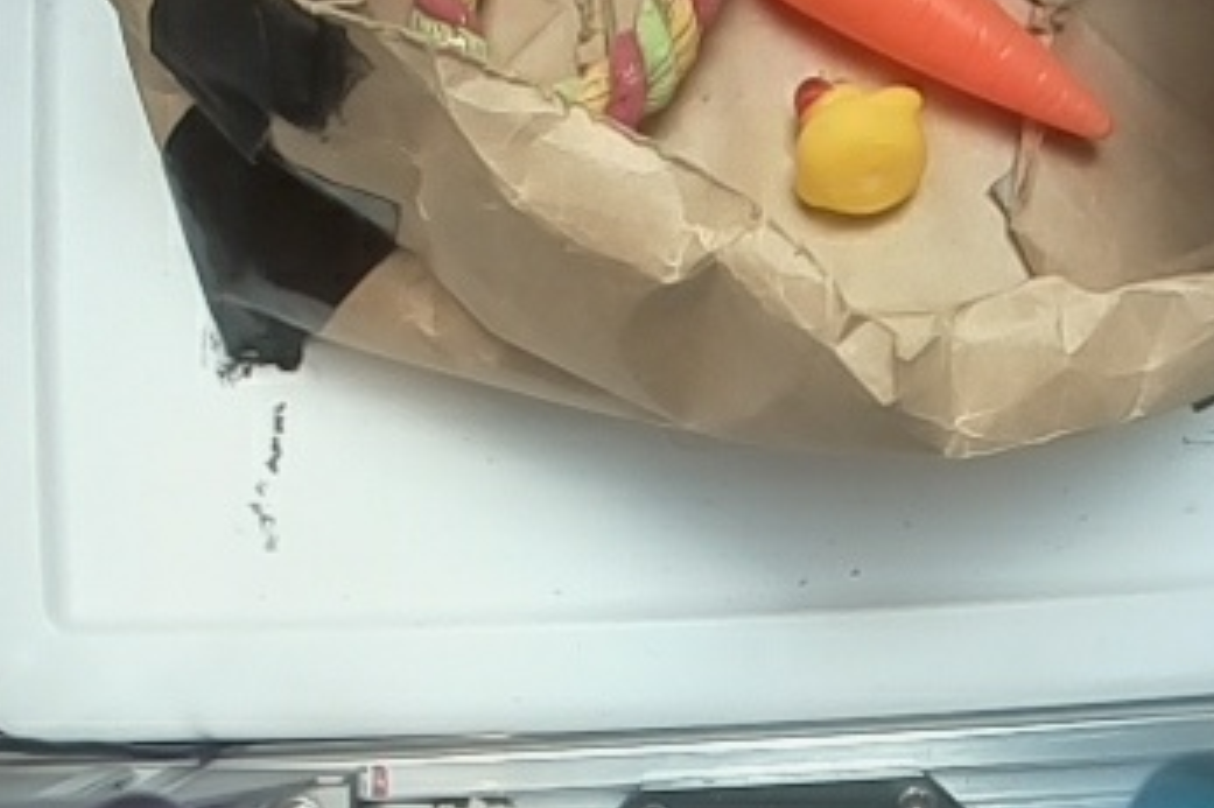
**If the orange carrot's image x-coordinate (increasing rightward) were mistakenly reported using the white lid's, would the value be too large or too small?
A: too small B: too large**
A

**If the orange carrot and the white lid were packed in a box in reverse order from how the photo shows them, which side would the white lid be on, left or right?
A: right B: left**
A

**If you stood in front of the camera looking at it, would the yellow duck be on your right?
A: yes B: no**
B

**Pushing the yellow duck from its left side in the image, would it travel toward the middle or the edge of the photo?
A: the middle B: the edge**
B

